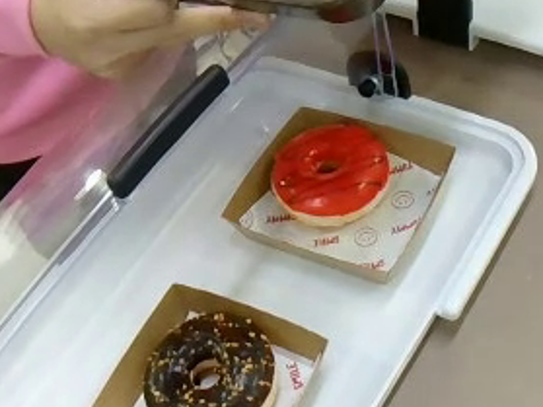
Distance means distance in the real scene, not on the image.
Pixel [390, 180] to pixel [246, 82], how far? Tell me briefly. ~18.9 centimetres
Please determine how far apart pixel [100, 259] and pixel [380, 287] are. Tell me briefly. I get 23.5 centimetres.
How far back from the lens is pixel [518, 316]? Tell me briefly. It's about 47.0 centimetres away.
